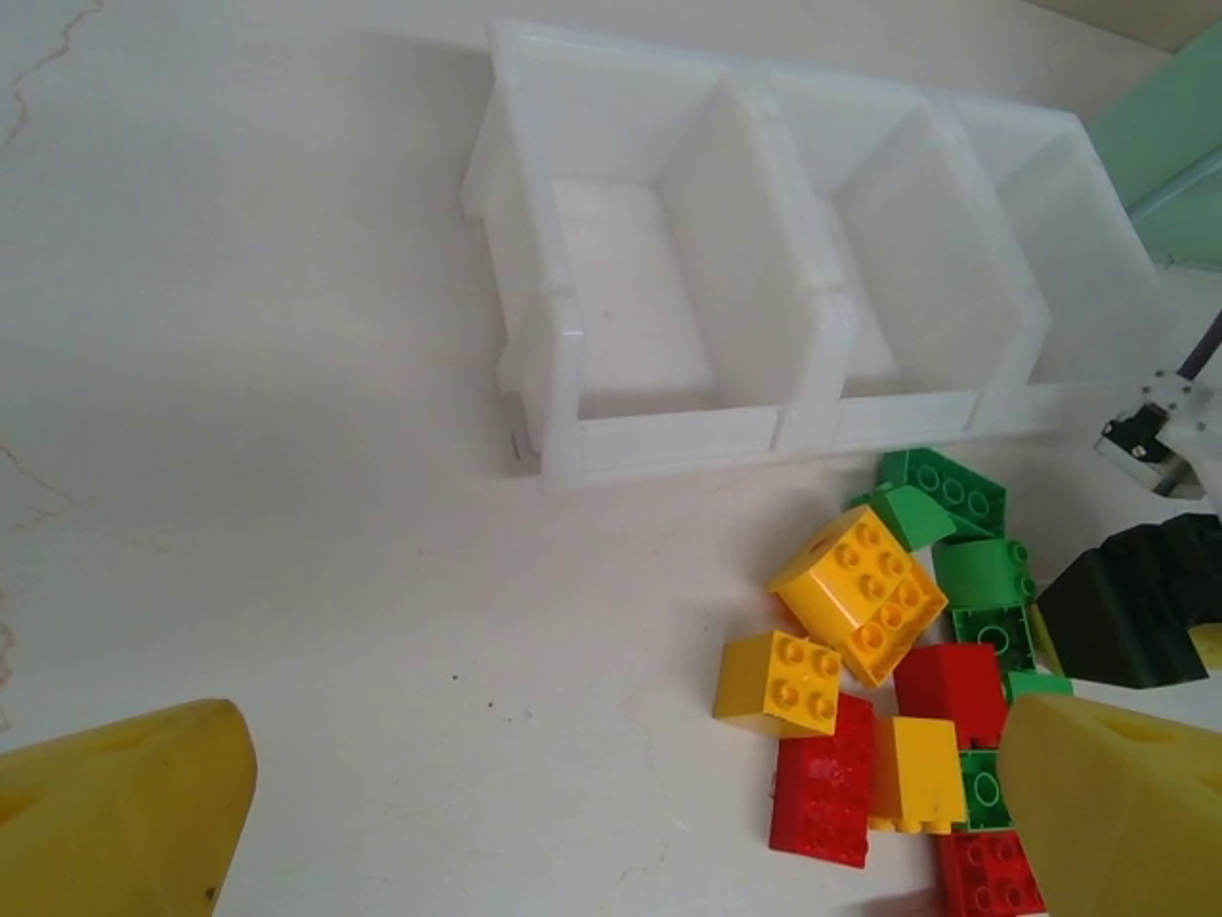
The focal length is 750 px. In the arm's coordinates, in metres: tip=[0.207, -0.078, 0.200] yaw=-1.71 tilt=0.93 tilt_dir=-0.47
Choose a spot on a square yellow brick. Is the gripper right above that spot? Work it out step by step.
Square yellow brick: pixel (842, 577)
Spot straight below the gripper: (407, 769)
Error right in the picture ≈ 0.161 m
Error up in the picture ≈ 0.072 m
Picture right, in the arm's axes = (cos(yaw), sin(yaw)) = (cos(-1.71), sin(-1.71)) = (-0.139, -0.990)
Picture up, in the arm's axes = (-sin(yaw), cos(yaw)) = (0.990, -0.139)
Move = error right × picture right + error up × picture up = 0.161 × (-0.139, -0.990) + 0.072 × (0.990, -0.139) = (0.049, -0.169) m
Target = tip + move = (0.207, -0.078) + (0.049, -0.169) = (0.256, -0.247) m
Length of the move = √(0.049² + (-0.169)²) = 0.176 m
Lined up (within 0.02 m)? 0.176 ≥ 0.02, so no
